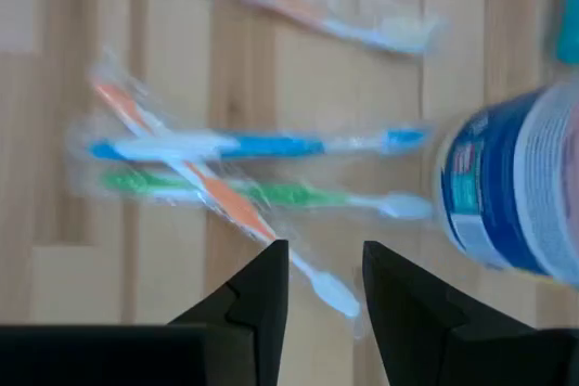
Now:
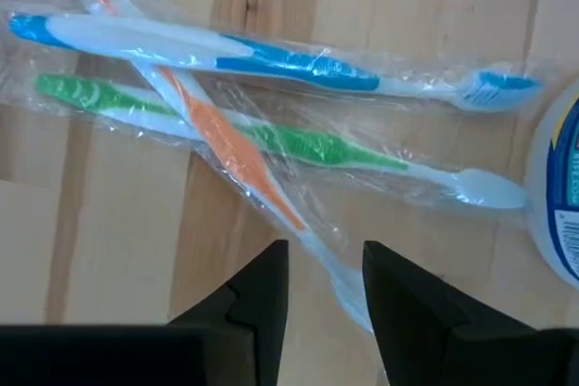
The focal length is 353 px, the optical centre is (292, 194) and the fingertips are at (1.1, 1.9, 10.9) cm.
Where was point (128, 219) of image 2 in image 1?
[170, 262]
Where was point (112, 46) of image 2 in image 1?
[153, 155]
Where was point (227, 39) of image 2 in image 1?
[222, 137]
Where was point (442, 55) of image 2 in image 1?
[365, 121]
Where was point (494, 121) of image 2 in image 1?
[406, 159]
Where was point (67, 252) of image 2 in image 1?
[131, 290]
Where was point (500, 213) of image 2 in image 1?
[420, 221]
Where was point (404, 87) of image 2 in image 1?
[342, 147]
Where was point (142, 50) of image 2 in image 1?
[172, 154]
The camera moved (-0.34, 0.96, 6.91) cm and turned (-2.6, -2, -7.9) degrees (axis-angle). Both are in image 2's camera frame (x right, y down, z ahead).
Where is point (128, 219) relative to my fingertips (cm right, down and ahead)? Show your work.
Same point in image 1: (170, 262)
Lens distortion: small
Without the rotation = (170, 262) rotated by (2.6, 2, 7.9) degrees = (177, 229)
Disparity in x = 177 − 128 = 49 px
Pixels from centre = 177 − 292 = -115 px
Depth = (focal length × move right − pixels from centre × move ahead) ÷ disparity = (353 × (-0.34) − (-115) × 6.91) ÷ 49 = (-120.02 − (-794.65)) ÷ 49 = 674.63 ÷ 49 = 13.8 cm
Right of the camera = (x − centre x) × depth ÷ focal length = (128 − 292) × 13.8 ÷ 353 = -6.4 cm
Down from the camera = (y − centre y) × depth ÷ focal length = (219 − 194) × 13.8 ÷ 353 = 1.0 cm
From the fingertips = (right, down, depth) − fingertips = (-6.4, 1.0, 13.8) − (1.1, 1.9, 10.9) = (-7.5, -0.9, 2.9) cm
Between the fingers? no
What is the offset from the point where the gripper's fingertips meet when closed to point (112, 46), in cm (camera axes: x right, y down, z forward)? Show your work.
Same point in image 1: (153, 155)
Lens distortion: small
Without the rotation = (153, 155) rotated by (2.6, 2, 7.9) degrees = (174, 121)
Disparity in y = 121 − 46 = 75 px
Pixels from centre = 121 − 194 = -73 px
Depth = (focal length × move down − pixels from centre × move ahead) ÷ disparity = (353 × 0.96 − (-73) × 6.91) ÷ 75 = (338.88 − (-504.43)) ÷ 75 = 843.31 ÷ 75 = 11.2 cm
Right of the camera = (x − centre x) × depth ÷ focal length = (112 − 292) × 11.2 ÷ 353 = -5.7 cm
Down from the camera = (y − centre y) × depth ÷ focal length = (46 − 194) × 11.2 ÷ 353 = -4.7 cm
From the fingertips = (right, down, depth) − fingertips = (-5.7, -4.7, 11.2) − (1.1, 1.9, 10.9) = (-6.8, -6.6, 0.3) cm
Between the fingers? no
